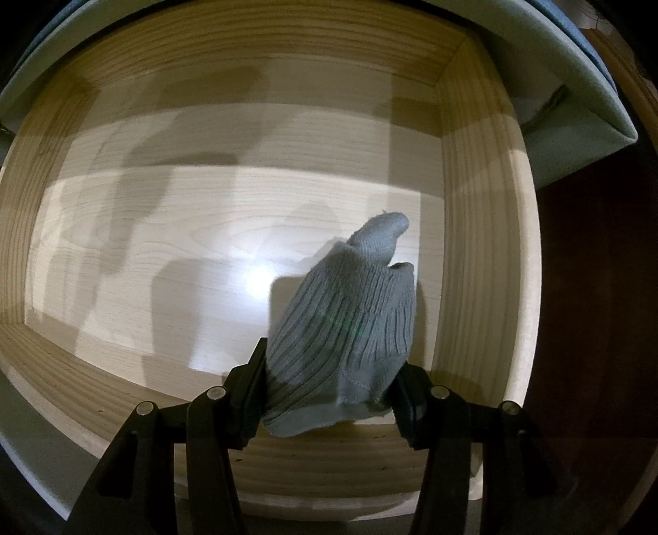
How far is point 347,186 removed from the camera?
0.540ft

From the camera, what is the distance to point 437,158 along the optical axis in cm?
17.2

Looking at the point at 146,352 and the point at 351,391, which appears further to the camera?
the point at 146,352

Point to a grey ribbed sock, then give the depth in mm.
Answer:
(350, 325), 83 mm

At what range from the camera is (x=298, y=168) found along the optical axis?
16.3 centimetres

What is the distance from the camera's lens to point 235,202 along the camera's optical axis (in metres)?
0.158

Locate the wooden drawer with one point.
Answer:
[481, 247]

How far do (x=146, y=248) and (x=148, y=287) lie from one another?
29 millimetres

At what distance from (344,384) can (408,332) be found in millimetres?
29

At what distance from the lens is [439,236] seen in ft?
0.551

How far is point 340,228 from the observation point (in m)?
0.163

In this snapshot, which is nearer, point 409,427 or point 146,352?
point 409,427

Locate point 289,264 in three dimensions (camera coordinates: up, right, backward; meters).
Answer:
(0.006, -0.023, -0.158)

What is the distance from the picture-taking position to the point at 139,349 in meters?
0.147

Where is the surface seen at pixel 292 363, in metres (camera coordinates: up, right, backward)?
(-0.031, -0.012, -0.085)

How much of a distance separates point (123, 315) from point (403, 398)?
19.5cm

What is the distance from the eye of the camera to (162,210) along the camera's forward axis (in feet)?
0.506

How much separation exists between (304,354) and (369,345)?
0.022 meters
